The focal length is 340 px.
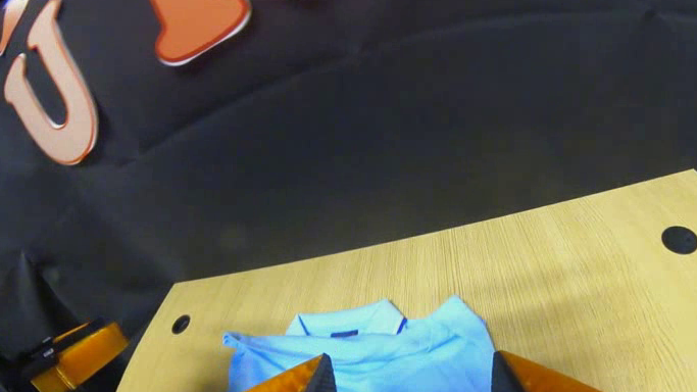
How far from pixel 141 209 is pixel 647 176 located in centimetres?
80.6

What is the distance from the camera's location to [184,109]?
0.345 meters

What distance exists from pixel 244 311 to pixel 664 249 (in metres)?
0.614

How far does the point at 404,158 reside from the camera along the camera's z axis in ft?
1.230

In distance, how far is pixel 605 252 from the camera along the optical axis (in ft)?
0.954

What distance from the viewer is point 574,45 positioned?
23.6 cm

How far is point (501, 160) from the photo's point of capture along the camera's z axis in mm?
358

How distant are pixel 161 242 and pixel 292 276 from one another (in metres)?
0.273

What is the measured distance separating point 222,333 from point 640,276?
0.592 m

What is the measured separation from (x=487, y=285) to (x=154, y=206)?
1.682ft

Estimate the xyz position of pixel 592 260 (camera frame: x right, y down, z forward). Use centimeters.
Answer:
(27.7, 8.0, 29.2)

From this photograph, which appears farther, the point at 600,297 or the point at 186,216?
the point at 186,216

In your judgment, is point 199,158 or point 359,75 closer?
point 359,75

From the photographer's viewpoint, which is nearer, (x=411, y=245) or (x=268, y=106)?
(x=268, y=106)

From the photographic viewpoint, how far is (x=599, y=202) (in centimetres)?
36.0

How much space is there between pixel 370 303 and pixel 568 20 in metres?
0.430

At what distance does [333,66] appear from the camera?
29.9 centimetres

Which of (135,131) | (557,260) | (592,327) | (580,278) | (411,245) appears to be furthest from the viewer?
(411,245)

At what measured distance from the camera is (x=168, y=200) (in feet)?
1.525

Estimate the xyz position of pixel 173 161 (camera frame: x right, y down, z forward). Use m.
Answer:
(-0.243, -0.057, 0.406)

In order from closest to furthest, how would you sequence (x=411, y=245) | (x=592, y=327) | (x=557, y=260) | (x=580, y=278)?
(x=592, y=327) → (x=580, y=278) → (x=557, y=260) → (x=411, y=245)

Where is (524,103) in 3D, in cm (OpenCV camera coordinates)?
(18.0, -11.6, 29.8)

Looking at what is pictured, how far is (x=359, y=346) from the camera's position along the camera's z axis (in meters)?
0.328
